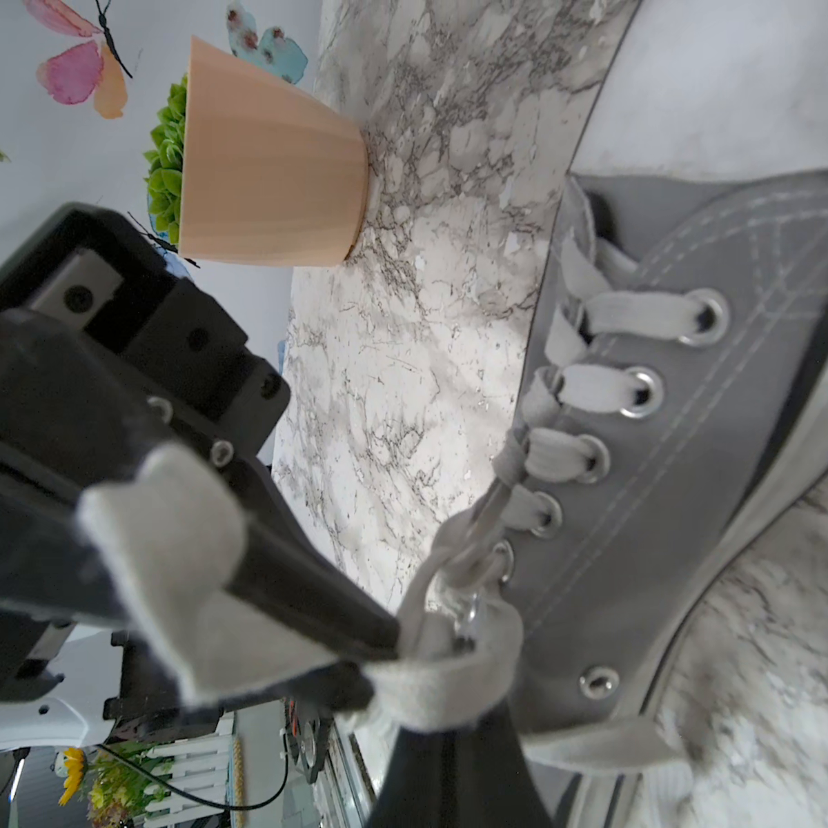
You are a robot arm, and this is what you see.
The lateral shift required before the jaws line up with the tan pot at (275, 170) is 11 cm to the left.
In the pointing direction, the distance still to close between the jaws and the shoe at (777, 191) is 2 cm.
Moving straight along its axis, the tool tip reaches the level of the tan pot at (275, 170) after 28 cm.
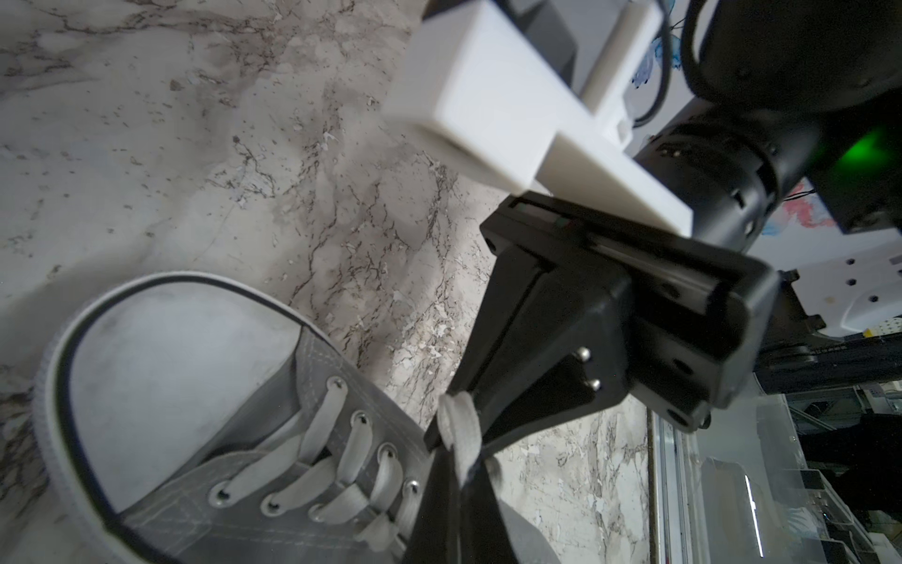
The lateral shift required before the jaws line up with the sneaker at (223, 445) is 7 cm to the left.
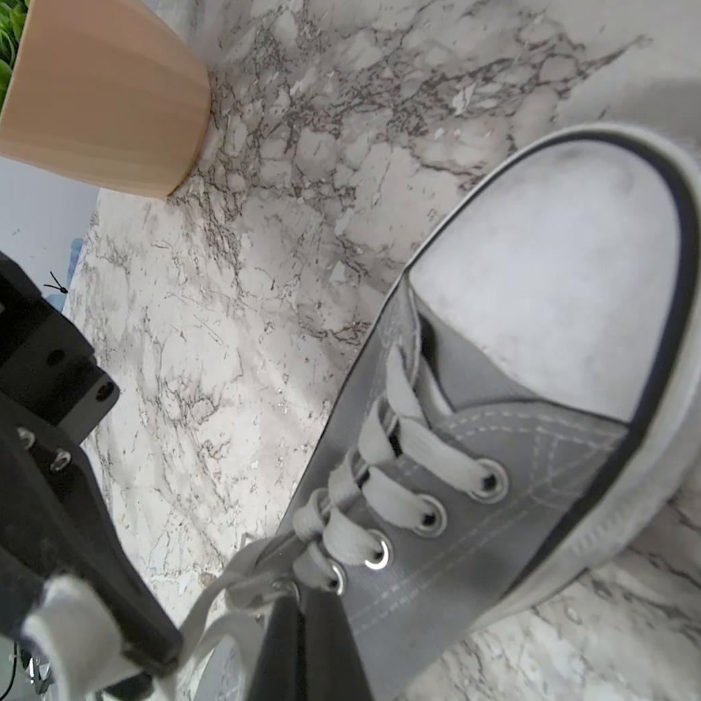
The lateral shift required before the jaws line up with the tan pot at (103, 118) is 13 cm to the left.
